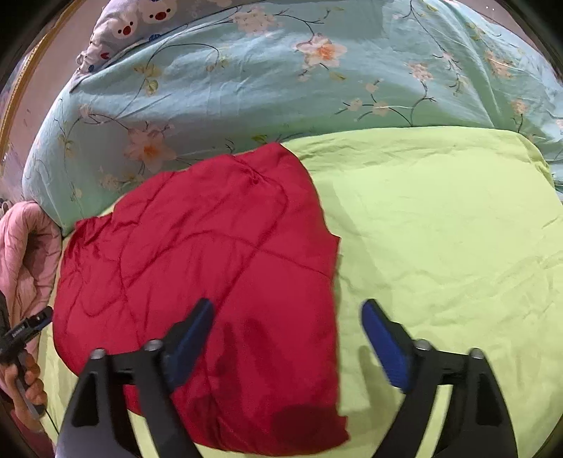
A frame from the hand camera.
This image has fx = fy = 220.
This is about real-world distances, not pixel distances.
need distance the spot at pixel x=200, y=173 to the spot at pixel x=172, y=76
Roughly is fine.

Roughly 0.19 m.

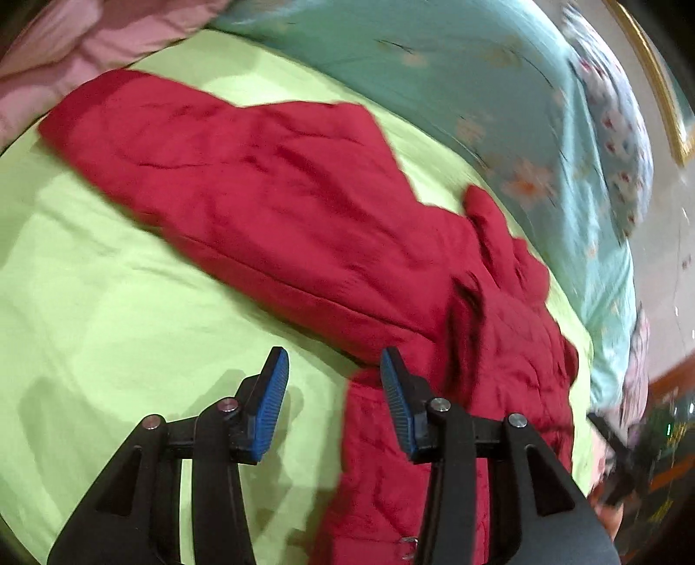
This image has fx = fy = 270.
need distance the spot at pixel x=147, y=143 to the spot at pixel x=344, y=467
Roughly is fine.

Roughly 0.26 m.

